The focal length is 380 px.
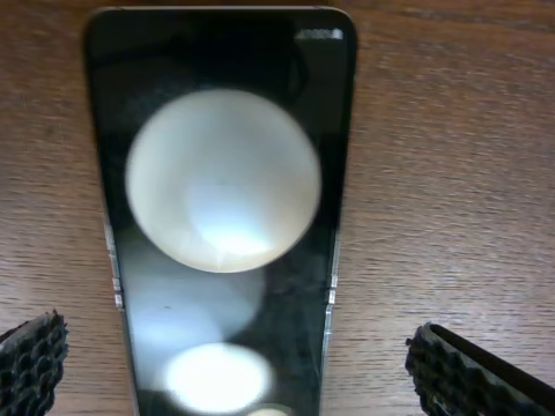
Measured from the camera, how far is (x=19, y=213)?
113 millimetres

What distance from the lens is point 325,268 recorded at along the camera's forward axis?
0.125 meters

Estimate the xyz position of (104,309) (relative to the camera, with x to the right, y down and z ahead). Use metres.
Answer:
(-0.062, 0.036, 0.129)

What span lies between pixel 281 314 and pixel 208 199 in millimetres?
48

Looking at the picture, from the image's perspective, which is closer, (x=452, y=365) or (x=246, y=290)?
(x=452, y=365)

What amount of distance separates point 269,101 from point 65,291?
0.312 ft

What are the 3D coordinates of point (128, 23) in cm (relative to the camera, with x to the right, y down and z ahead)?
(-3.8, -4.8, 9.4)

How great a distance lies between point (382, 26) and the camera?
106mm

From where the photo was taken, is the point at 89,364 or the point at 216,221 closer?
the point at 216,221

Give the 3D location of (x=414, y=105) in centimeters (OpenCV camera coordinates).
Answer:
(4.0, -3.0, 11.5)

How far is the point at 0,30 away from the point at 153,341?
0.346 feet

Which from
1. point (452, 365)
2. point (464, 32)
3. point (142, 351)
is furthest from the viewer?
point (142, 351)

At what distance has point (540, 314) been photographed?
14.9cm

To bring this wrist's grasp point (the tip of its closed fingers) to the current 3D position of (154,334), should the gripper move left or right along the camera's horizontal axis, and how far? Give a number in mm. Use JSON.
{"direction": "left", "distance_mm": 34}

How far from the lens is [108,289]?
126 mm

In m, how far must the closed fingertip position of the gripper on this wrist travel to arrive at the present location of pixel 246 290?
0.030

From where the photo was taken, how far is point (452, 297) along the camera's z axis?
14.1 centimetres

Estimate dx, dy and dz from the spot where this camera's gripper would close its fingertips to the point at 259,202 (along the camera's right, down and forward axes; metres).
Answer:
(0.003, -0.035, 0.019)

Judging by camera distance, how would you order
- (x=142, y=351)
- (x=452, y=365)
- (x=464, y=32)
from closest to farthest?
(x=452, y=365) < (x=464, y=32) < (x=142, y=351)

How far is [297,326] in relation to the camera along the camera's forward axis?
13.2cm

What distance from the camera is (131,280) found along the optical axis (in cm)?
12.0

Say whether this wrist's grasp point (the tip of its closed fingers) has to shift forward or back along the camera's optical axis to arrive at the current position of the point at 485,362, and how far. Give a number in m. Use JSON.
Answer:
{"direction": "back", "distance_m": 0.018}

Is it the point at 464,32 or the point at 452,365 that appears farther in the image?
the point at 464,32

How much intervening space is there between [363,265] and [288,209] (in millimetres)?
37

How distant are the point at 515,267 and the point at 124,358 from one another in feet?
0.482

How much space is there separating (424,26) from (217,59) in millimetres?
58

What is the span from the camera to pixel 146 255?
4.60 inches
